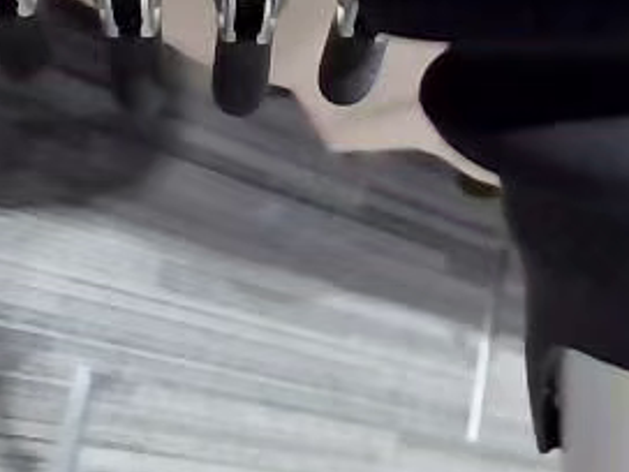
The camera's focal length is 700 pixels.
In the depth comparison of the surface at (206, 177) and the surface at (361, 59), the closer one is the surface at (361, 59).
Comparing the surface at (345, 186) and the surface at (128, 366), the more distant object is the surface at (345, 186).
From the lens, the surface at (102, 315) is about 0.59 m away.
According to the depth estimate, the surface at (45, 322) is 0.56 m from the camera.
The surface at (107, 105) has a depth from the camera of 0.60 m.
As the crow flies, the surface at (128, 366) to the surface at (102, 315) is 0.05 m.
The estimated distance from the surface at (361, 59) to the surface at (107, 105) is 0.50 m.
